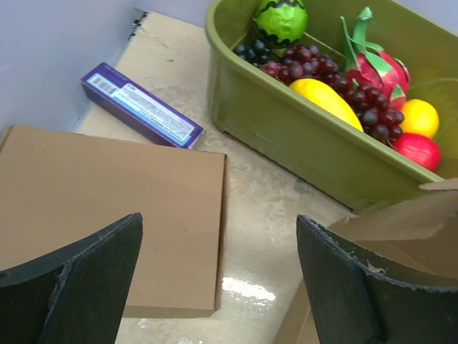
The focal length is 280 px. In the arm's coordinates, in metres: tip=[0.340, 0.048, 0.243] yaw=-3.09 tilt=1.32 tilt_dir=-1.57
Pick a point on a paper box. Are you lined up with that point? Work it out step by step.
Paper box: at (399, 246)
Spot straight below the gripper: (195, 268)
Offset right in the image: about 0.149 m
Offset up in the image: about 0.001 m
Image right, in the arm's axes = (cos(yaw), sin(yaw)) = (cos(-3.09), sin(-3.09)) = (-0.999, -0.052)
Image up, in the arm's axes = (-sin(yaw), cos(yaw)) = (0.052, -0.999)
Move = offset right * image right + offset up * image up = 0.149 * (-0.999, -0.052) + 0.001 * (0.052, -0.999) = (-0.149, -0.009) m
Goal = tip + move = (0.340, 0.048) + (-0.149, -0.009) = (0.191, 0.039) m
Distance to move = sqrt((-0.149)^2 + (-0.009)^2) = 0.149 m
Lined up (within 0.02 m)? 0.149 >= 0.02, so no
